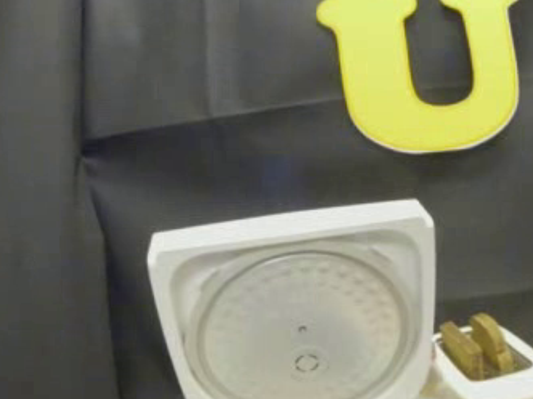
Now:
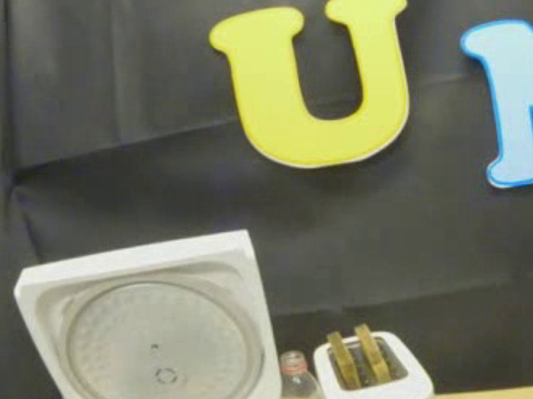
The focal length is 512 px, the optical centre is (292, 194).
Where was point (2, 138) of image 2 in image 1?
[75, 104]
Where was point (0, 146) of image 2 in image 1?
[73, 112]
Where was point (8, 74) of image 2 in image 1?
[82, 40]
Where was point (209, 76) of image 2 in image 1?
[311, 53]
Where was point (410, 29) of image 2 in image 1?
[520, 22]
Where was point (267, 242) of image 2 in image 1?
hidden
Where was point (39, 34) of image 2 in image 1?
[120, 0]
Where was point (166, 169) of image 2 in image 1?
[258, 147]
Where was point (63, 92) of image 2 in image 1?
[145, 61]
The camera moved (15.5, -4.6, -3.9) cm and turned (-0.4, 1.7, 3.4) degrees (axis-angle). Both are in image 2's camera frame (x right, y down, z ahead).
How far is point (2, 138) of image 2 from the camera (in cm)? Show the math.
Match in image 1: (75, 104)
Lens distortion: too large to triangulate
Estimated depth ≈ 106.3 cm
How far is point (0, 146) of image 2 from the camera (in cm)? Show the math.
Match in image 1: (73, 112)
Lens distortion: too large to triangulate
Estimated depth ≈ 105.9 cm
